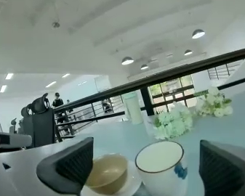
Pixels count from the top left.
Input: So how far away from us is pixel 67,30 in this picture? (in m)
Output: 3.433 m
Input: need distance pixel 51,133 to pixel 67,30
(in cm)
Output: 395.1 cm
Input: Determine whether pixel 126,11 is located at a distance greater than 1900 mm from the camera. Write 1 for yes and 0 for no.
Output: 1
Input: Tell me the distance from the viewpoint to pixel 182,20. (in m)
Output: 3.530 m
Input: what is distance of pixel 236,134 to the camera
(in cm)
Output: 19.8 cm
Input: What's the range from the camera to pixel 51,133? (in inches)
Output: 34.3 in
